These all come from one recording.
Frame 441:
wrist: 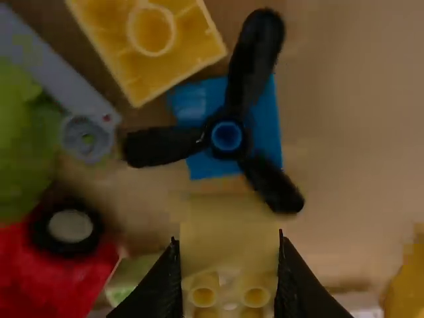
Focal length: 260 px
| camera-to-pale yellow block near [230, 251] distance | 86 mm. |
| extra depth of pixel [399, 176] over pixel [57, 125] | 25 mm. |
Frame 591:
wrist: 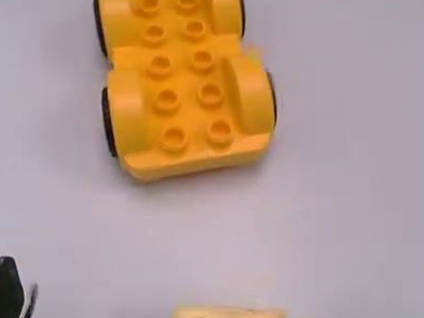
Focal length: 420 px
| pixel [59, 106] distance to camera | 173 mm. |
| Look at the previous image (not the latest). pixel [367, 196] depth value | 109 mm. |
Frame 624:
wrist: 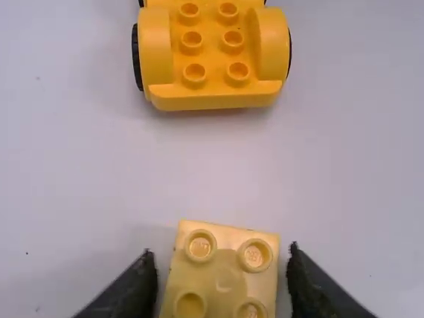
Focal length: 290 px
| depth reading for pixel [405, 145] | 128 mm. |
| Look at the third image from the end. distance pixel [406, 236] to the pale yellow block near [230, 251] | 85 mm. |
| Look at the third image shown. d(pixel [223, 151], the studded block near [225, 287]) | 55 mm. |
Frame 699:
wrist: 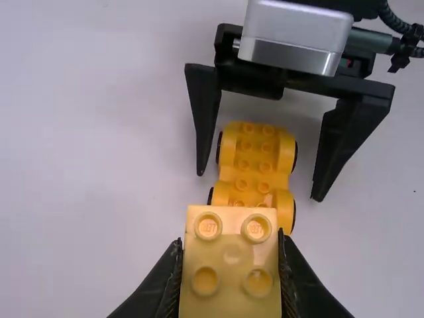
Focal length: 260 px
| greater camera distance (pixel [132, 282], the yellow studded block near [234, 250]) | Pixel [132, 282]. |
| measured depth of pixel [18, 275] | 181 mm. |
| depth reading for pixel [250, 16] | 108 mm. |
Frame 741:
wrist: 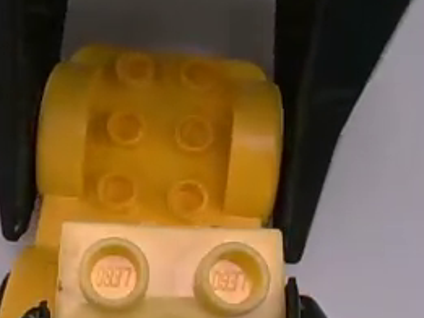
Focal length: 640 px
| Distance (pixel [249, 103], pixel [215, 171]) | 16 mm. |
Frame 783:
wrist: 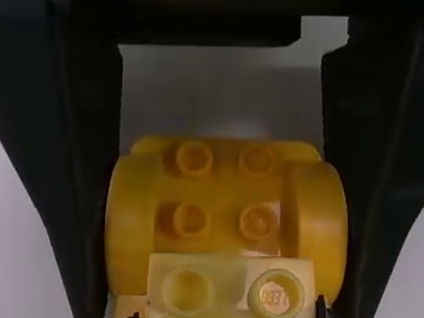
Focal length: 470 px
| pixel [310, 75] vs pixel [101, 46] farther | Pixel [310, 75]. |
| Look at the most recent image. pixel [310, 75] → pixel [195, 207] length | 73 mm. |
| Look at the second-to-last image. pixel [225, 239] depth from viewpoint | 97 mm. |
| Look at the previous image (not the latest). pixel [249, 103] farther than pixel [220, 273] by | 37 mm. |
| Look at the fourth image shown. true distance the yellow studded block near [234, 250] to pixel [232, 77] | 132 mm. |
